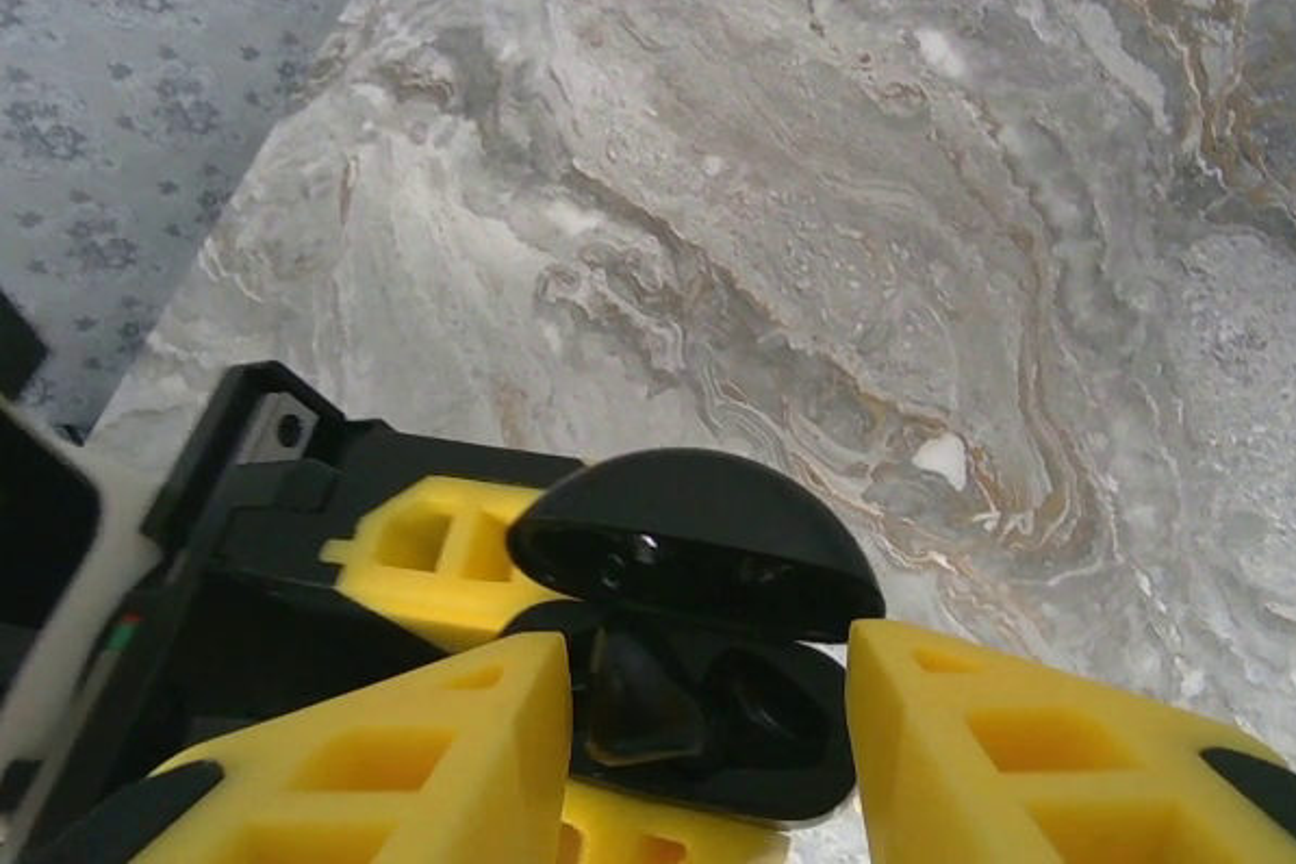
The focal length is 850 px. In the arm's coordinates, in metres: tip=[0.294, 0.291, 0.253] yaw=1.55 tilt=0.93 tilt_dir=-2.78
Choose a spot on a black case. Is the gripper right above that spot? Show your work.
Black case: at (695, 550)
Going straight down, the gripper lands at: (757, 667)
Offset right in the picture ≈ -0.002 m
Offset up in the picture ≈ 0.013 m
Picture right, in the arm's axes = (cos(yaw), sin(yaw)) = (cos(1.55), sin(1.55)) = (0.021, 1.000)
Picture up, in the arm's axes = (-sin(yaw), cos(yaw)) = (-1.000, 0.021)
Move = offset right · picture right + offset up · picture up = -0.002 · (0.021, 1.000) + 0.013 · (-1.000, 0.021) = (-0.013, -0.002) m
Target = tip + move = (0.294, 0.291) + (-0.013, -0.002) = (0.281, 0.289) m
Length of the move = √((-0.013)² + (-0.002)²) = 0.013 m
Lined up (within 0.02 m)? 0.013 < 0.02, so yes
